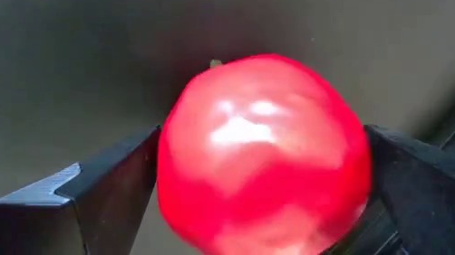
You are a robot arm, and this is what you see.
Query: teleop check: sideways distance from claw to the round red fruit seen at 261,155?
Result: left by 0.005 meters
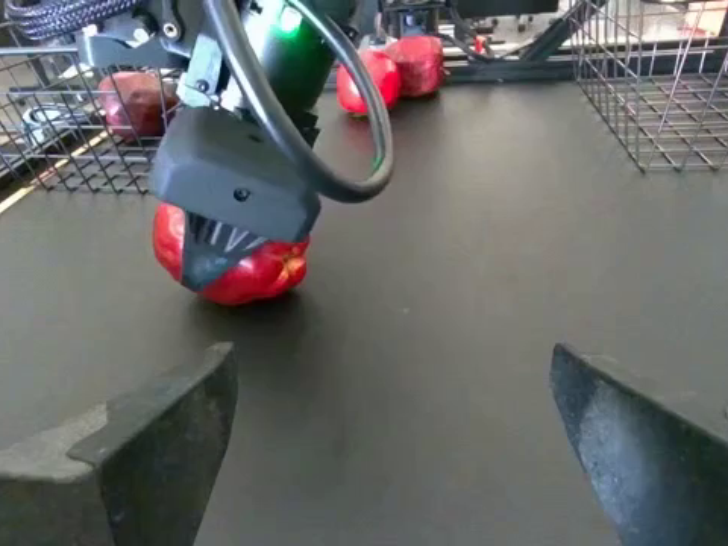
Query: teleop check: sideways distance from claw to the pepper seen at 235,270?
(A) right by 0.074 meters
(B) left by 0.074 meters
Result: (B)
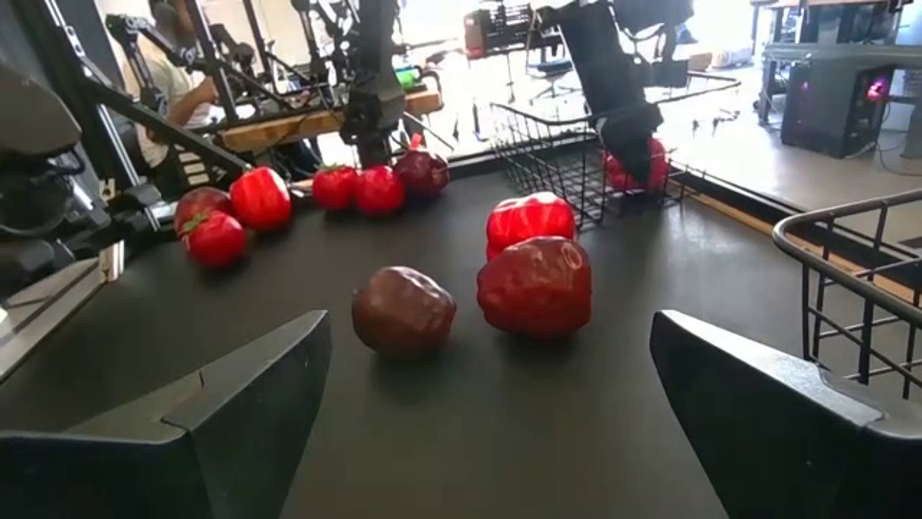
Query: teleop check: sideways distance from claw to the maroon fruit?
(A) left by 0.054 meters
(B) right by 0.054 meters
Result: (A)
